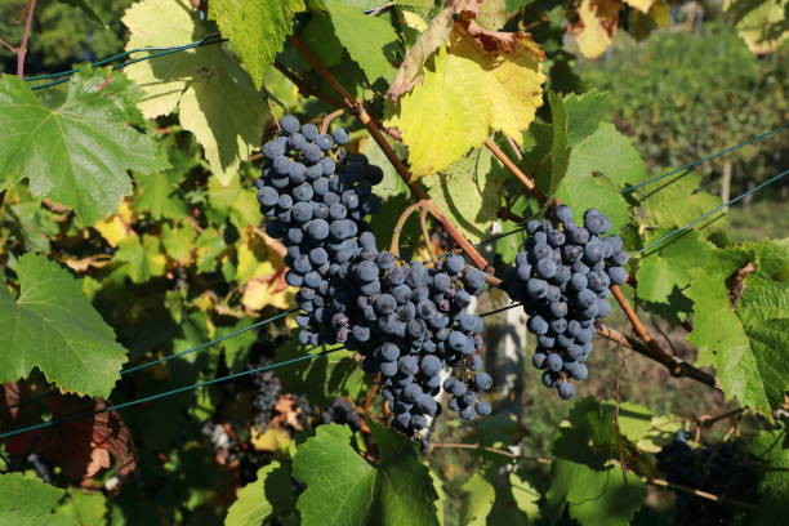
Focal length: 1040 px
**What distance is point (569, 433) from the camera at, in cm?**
About 100.8cm.

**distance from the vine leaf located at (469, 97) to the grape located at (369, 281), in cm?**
Just about 14.7cm.

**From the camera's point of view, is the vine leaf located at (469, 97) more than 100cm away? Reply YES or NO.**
NO.

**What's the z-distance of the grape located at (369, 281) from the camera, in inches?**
About 28.2in from the camera.

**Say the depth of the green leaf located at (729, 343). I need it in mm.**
I'd estimate 810mm.

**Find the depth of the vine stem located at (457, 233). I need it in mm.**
768mm from the camera.

